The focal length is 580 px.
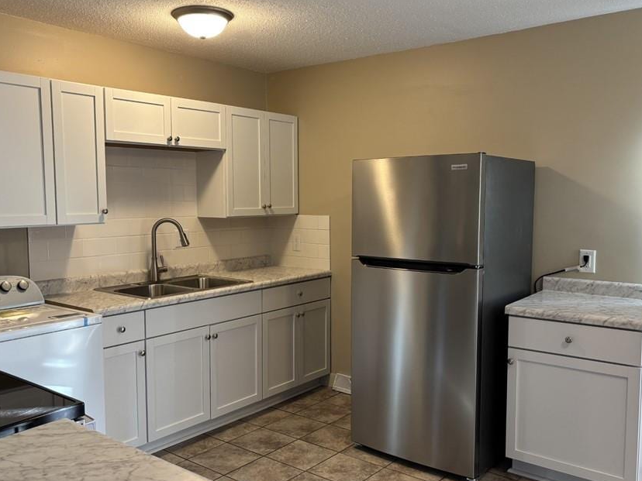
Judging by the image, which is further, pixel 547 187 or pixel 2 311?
pixel 547 187

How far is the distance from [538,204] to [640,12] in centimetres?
106

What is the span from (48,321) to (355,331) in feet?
5.11

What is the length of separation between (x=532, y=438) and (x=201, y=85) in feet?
9.61

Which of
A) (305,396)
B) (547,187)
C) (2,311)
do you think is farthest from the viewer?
(305,396)

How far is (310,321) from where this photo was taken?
405 centimetres

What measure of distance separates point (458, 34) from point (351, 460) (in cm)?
247

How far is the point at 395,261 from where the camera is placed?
3065 millimetres

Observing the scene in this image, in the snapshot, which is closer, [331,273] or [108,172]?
[108,172]

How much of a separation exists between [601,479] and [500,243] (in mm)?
1143

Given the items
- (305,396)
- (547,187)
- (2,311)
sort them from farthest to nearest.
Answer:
(305,396)
(547,187)
(2,311)

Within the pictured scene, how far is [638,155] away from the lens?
2974 mm

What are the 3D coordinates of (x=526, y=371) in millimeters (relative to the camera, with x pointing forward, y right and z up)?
(2797, 976, -624)

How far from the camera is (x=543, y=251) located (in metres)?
3.27

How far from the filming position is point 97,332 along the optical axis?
263cm

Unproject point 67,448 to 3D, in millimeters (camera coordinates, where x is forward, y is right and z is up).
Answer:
(1163, -512, -422)

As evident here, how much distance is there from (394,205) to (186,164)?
1592 millimetres

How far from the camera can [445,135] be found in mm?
3636

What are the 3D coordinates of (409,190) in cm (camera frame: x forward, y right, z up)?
(294, 44, 25)

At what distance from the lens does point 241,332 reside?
353 centimetres

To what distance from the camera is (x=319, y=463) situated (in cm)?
305

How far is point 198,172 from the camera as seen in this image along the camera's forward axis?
394 cm

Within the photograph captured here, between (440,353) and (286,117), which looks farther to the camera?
(286,117)
